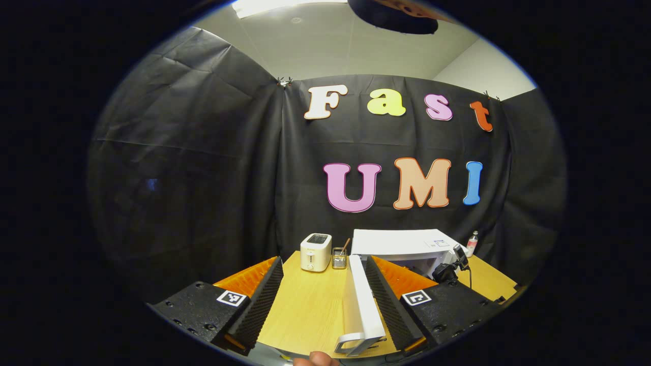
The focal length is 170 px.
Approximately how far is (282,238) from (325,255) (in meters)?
0.420

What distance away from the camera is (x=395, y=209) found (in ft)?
2.690

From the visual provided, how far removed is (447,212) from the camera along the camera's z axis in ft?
2.437

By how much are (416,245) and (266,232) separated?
79.3cm

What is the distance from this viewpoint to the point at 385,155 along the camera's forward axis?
0.836 metres

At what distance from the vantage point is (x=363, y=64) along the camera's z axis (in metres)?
1.105

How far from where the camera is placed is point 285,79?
109.2 cm

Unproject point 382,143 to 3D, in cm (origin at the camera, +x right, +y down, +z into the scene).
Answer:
(32.3, -27.0, 84.2)

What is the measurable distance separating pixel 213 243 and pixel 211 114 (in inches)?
24.16

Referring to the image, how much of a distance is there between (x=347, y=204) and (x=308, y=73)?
133.8cm

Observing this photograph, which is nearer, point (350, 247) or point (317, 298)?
point (317, 298)

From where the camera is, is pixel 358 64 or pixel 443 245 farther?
pixel 358 64

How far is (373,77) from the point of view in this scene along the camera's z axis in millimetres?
851

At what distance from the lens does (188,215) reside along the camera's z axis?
17.00 inches

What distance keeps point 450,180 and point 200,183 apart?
4.025 ft

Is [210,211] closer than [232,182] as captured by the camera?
Yes

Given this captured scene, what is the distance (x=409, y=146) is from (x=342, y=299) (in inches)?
35.24

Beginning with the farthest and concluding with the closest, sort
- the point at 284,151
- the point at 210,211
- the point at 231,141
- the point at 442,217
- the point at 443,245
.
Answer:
the point at 284,151, the point at 442,217, the point at 231,141, the point at 210,211, the point at 443,245

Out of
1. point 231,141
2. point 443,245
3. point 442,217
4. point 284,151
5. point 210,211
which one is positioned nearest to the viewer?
point 443,245

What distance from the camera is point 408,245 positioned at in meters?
0.477

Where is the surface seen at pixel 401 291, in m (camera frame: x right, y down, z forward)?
(0.054, 0.084, 0.082)

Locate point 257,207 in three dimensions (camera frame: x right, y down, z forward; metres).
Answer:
(-0.366, 0.137, 0.833)

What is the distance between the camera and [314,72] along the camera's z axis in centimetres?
117.8
